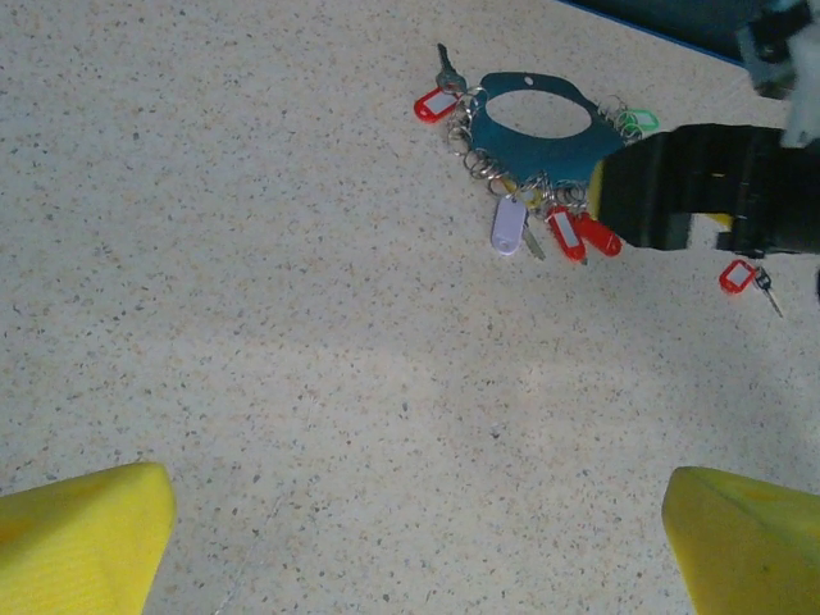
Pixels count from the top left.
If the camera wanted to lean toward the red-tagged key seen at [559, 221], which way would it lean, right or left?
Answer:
Right.
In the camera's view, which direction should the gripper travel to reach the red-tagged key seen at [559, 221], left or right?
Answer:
Right.
